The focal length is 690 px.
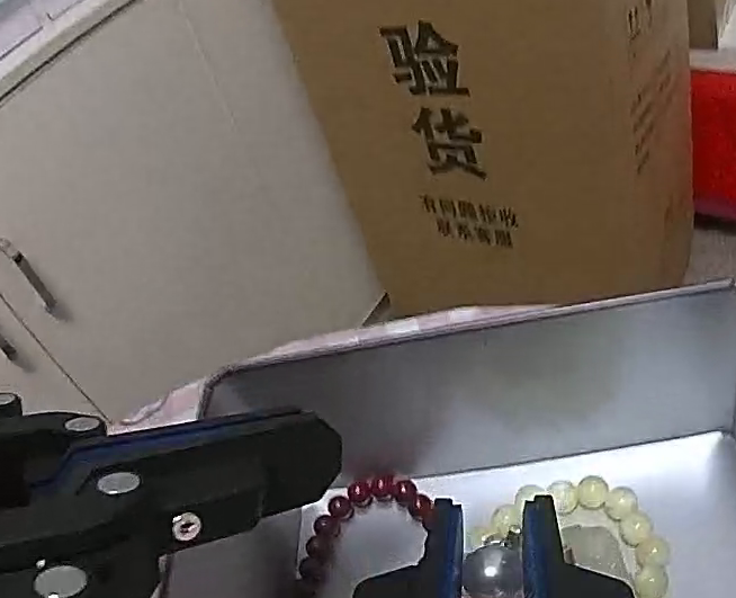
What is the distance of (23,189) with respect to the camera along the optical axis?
67.6 centimetres

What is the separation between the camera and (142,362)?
33.63 inches

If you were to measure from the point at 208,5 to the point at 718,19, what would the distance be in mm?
760

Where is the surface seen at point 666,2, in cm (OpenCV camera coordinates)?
(35.8, -38.1, 76.0)

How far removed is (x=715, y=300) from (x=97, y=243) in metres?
0.737

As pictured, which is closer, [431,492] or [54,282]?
[431,492]

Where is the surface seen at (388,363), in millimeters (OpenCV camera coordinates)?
(5, 16, 178)

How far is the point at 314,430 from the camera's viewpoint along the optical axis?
0.442ft

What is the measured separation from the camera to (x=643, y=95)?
0.751 meters

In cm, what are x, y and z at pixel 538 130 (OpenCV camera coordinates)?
(19.4, -19.9, 77.9)

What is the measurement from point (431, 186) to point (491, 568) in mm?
862

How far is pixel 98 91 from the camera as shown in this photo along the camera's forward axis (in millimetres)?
722

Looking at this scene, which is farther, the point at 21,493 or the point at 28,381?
the point at 28,381

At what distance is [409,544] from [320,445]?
0.086m

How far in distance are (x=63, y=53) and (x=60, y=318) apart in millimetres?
291

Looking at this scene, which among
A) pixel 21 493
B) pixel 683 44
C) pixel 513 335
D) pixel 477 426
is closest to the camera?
pixel 21 493

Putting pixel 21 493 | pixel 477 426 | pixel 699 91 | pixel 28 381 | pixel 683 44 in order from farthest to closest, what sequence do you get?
1. pixel 699 91
2. pixel 683 44
3. pixel 28 381
4. pixel 477 426
5. pixel 21 493

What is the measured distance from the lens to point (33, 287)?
69.7cm

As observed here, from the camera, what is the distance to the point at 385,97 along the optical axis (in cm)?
87.4

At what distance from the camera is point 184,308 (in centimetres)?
89.5

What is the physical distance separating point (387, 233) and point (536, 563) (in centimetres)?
99.8

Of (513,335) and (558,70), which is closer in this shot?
(513,335)

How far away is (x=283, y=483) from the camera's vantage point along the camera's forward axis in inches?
5.14
